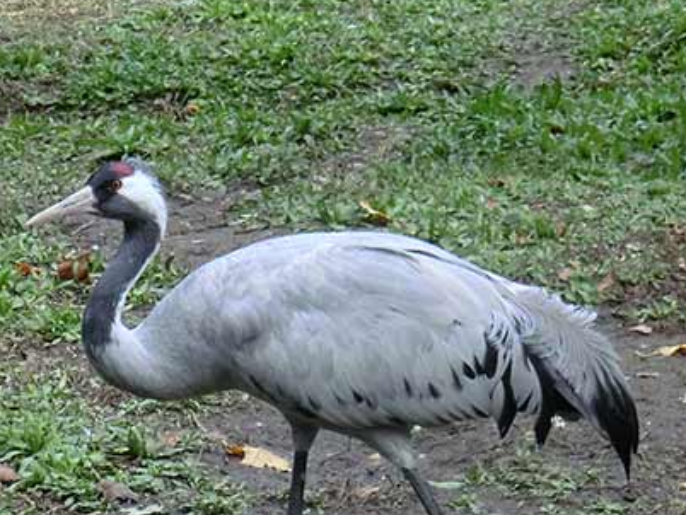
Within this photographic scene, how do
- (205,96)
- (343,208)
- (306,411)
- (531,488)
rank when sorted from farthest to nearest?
(205,96) > (343,208) > (531,488) > (306,411)

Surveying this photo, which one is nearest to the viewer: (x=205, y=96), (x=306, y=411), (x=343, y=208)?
(x=306, y=411)

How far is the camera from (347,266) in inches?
407

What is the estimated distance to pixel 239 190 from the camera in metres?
18.7

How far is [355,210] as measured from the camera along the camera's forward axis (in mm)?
17510

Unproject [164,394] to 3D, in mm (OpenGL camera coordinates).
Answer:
(-464, -358, -10477)

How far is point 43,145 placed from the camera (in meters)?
19.9

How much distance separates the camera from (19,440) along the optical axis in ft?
43.2

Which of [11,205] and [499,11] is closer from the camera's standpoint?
[11,205]

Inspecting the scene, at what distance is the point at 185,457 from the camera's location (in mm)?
13292

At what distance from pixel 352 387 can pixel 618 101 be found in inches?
410

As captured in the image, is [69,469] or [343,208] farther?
[343,208]

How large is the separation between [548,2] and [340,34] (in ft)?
5.28

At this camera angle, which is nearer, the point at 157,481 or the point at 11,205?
the point at 157,481

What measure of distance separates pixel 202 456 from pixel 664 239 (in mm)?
3939

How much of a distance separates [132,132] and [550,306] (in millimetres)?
9492

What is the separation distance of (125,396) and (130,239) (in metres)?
3.45

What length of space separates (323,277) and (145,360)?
508mm

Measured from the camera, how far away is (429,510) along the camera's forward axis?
10.2 metres

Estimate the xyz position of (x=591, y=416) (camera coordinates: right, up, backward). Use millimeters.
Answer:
(647, -415, -10463)

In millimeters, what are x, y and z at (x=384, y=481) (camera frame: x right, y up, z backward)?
(137, -734, -13142)

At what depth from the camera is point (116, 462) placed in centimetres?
1313

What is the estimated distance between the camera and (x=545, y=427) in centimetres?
1064
